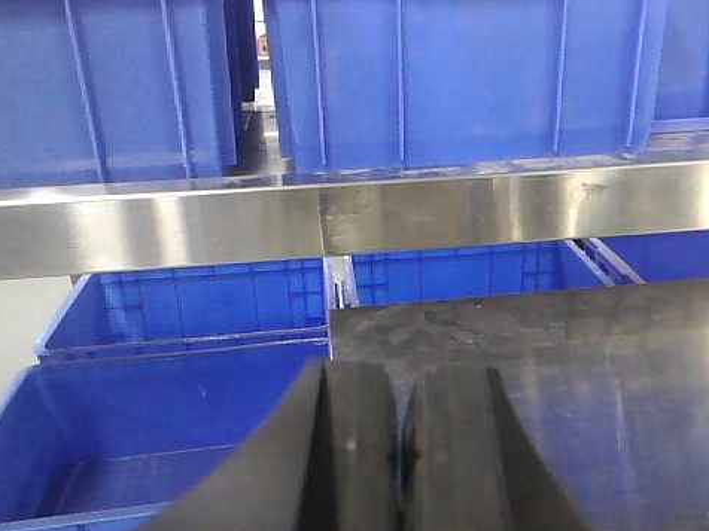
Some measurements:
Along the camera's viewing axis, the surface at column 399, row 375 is 0.552m out.
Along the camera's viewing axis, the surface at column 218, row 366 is 1.170m out.
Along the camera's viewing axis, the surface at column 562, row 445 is 0.443m out.
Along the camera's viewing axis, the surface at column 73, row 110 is 0.568m out.
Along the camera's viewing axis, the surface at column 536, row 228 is 0.594m out.
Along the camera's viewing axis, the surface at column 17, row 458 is 1.074m out.
